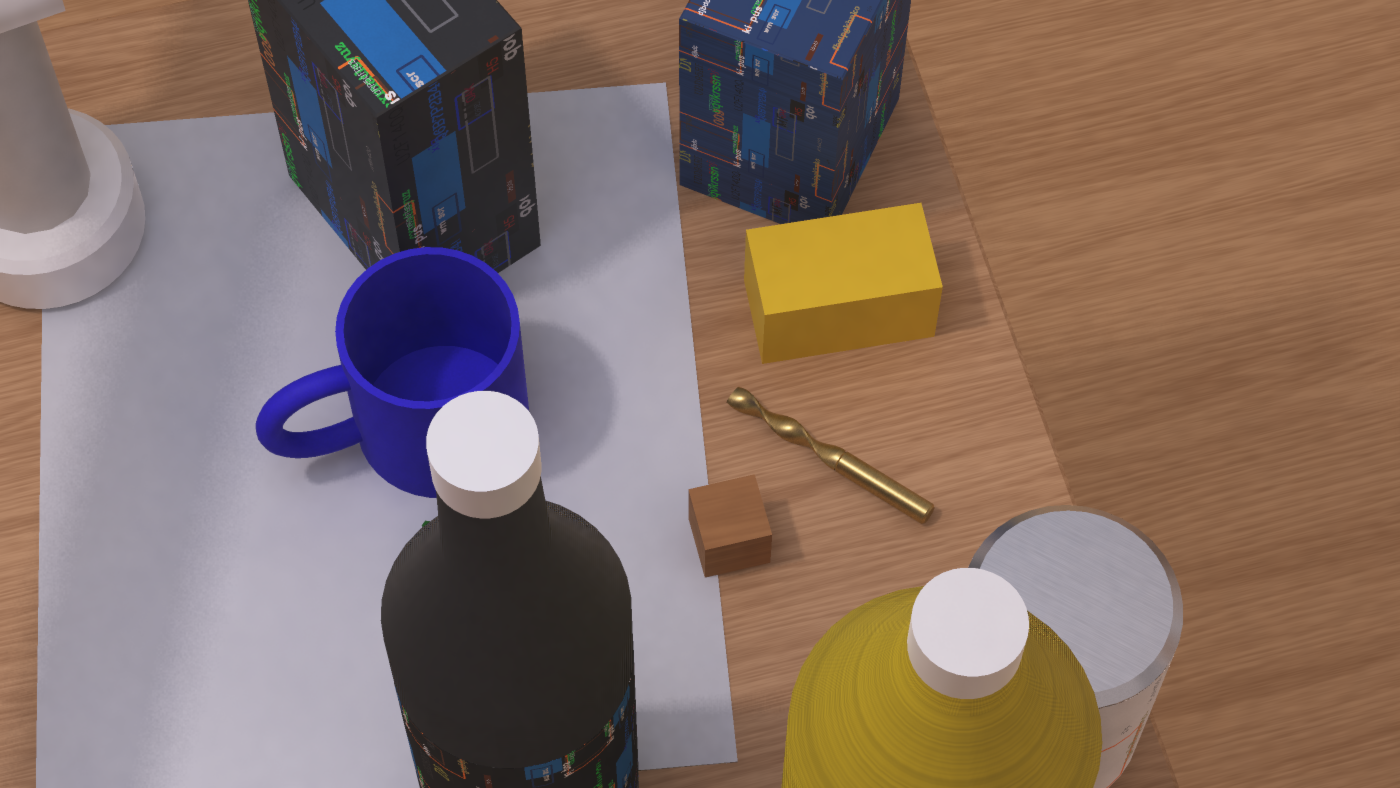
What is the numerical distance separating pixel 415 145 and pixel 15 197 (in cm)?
16.8

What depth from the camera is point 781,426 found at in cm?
108.9

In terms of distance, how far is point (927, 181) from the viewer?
114.7 cm

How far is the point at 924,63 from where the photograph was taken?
2.127 metres

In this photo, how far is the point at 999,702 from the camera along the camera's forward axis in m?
0.739

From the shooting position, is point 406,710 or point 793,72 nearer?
point 406,710

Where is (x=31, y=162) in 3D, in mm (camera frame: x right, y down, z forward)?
(-248, -86, 1052)

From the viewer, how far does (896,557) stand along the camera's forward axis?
107.1cm

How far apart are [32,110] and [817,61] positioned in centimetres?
28.6

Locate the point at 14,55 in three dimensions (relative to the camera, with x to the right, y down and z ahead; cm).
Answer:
(-24.1, -11.9, 99.9)

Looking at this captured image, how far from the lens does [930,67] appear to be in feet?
6.973

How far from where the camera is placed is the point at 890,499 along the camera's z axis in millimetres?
1075

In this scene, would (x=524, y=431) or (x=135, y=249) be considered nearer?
(x=524, y=431)

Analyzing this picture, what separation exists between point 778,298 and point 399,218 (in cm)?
14.7

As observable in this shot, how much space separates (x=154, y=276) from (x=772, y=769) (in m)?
0.318

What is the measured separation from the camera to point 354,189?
3.492 feet

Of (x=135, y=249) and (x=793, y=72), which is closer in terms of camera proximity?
(x=793, y=72)
